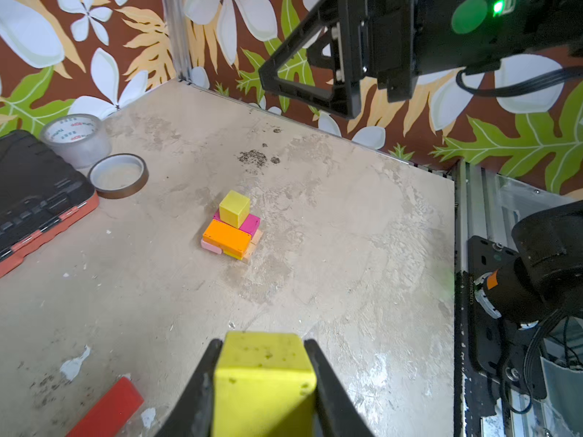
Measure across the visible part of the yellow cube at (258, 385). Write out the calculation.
Real size ≈ 3.0 cm
Edges: (214, 383), (315, 388)
Size in pixels = √((315 − 214)² + (388 − 383)²) = 101 px
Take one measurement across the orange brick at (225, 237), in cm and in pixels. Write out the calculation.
Real size ≈ 5.9 cm
Edges: (206, 229), (247, 248)
Size in pixels = √((247 − 206)² + (248 − 229)²) = 45 px
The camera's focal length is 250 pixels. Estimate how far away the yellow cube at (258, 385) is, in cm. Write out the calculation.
Distance from the camera = focal length × real size / size in pixels = 250 × 3.0 / 101 = 7.4 cm
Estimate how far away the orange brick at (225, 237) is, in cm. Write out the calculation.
Distance from the camera = focal length × real size / size in pixels = 250 × 5.9 / 45 = 32.8 cm
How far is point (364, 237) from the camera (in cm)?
38.9
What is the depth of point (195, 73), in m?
0.723
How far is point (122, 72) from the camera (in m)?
0.566
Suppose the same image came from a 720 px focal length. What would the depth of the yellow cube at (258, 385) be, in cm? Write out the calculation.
Distance from the camera = focal length × real size / size in pixels = 720 × 3.0 / 101 = 21.4 cm
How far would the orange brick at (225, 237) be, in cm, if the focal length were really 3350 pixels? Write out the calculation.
Distance from the camera = focal length × real size / size in pixels = 3350 × 5.9 / 45 = 439.2 cm
